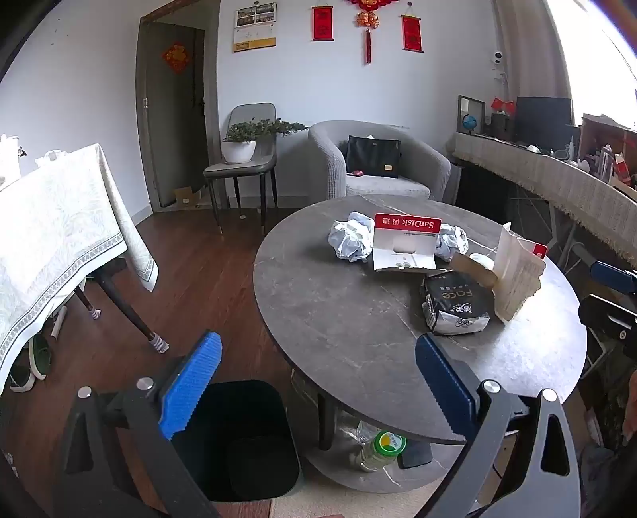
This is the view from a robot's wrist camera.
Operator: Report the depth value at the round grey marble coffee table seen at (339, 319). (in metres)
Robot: 0.208 m
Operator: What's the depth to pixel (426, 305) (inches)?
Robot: 8.0 in
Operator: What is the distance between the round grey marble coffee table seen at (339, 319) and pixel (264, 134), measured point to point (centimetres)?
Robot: 143.8 cm
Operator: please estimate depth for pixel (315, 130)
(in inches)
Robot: 46.4 in
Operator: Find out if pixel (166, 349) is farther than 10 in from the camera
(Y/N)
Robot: Y
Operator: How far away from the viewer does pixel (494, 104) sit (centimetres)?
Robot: 117.2 cm
